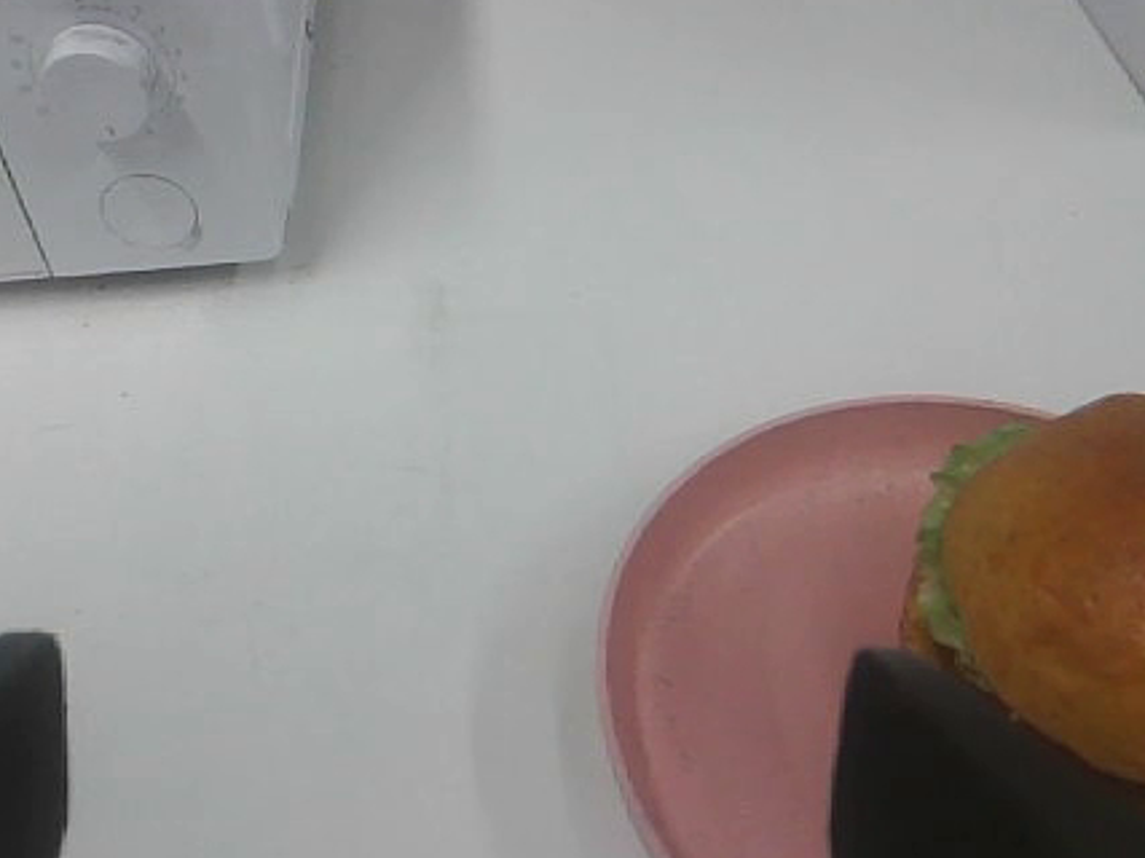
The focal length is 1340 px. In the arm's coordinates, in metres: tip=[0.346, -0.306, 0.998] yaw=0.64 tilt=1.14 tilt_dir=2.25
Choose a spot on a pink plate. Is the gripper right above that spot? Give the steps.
Pink plate: pixel (754, 679)
Spot straight below the gripper: below the picture
Error right in the picture ≈ 0.070 m
Error up in the picture ≈ 0.148 m
Picture right, in the arm's axes = (cos(yaw), sin(yaw)) = (cos(0.64), sin(0.64)) = (0.802, 0.597)
Picture up, in the arm's axes = (-sin(yaw), cos(yaw)) = (-0.597, 0.802)
Move = error right × picture right + error up × picture up = 0.070 × (0.802, 0.597) + 0.148 × (-0.597, 0.802) = (-0.032, 0.160) m
New position = tip + move = (0.346, -0.306) + (-0.032, 0.160) = (0.314, -0.146) m
Distance to move = √((-0.032)² + 0.160²) = 0.163 m
Lined up (within 0.02 m)? 0.163 ≥ 0.02, so no
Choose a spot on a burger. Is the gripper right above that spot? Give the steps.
Burger: pixel (1135, 596)
Spot straight below the gripper: below the picture
Error right in the picture ≈ 0.134 m
Error up in the picture ≈ 0.103 m
Picture right, in the arm's axes = (cos(yaw), sin(yaw)) = (cos(0.64), sin(0.64)) = (0.802, 0.597)
Picture up, in the arm's axes = (-sin(yaw), cos(yaw)) = (-0.597, 0.802)
Move = error right × picture right + error up × picture up = 0.134 × (0.802, 0.597) + 0.103 × (-0.597, 0.802) = (0.046, 0.163) m
New position = tip + move = (0.346, -0.306) + (0.046, 0.163) = (0.392, -0.143) m
Distance to move = √(0.046² + 0.163²) = 0.169 m
Lined up (within 0.02 m)? 0.169 ≥ 0.02, so no
